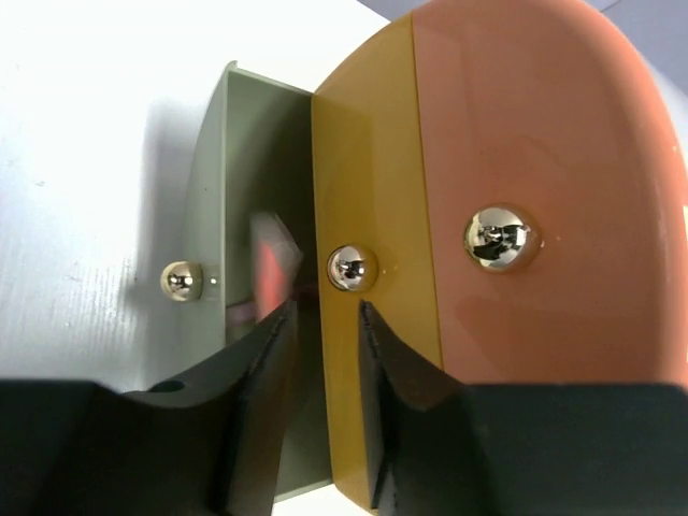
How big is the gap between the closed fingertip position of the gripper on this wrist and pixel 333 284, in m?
0.038

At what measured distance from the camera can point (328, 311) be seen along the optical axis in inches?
8.21

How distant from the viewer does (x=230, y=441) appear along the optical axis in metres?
0.062

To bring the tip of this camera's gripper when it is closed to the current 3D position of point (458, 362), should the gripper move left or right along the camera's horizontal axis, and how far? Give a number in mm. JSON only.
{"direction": "right", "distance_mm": 47}

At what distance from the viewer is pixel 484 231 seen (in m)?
0.130

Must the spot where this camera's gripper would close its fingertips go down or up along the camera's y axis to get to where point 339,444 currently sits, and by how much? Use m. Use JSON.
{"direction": "down", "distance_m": 0.073}

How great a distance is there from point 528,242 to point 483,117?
0.048m

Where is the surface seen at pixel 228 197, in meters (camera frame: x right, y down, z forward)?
(-0.058, -0.033, 0.210)

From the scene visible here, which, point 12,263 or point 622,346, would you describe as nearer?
point 622,346

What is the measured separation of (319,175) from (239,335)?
0.092 metres

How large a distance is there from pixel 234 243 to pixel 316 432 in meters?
0.105

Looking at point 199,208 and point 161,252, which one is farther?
point 161,252

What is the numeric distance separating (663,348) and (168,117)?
0.980 feet

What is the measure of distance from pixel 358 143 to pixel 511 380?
122mm

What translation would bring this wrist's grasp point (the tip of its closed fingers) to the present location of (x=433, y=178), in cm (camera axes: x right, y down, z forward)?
(4.0, -4.9, 1.0)

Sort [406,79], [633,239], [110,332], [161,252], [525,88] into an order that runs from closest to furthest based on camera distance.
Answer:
[633,239] → [525,88] → [406,79] → [110,332] → [161,252]

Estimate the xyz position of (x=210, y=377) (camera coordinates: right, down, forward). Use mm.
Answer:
(-26, 22, 80)

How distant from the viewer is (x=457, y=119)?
153mm

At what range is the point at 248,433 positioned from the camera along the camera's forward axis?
7.3 cm

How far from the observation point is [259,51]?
34.0 cm

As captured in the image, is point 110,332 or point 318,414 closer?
point 318,414

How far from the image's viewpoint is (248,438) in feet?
0.241

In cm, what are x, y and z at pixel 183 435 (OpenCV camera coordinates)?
(-1.8, 2.0, 4.8)

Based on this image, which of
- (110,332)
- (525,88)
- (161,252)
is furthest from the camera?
(161,252)

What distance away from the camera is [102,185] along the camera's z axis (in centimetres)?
25.8

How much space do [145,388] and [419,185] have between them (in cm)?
20.5

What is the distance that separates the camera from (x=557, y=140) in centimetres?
12.5
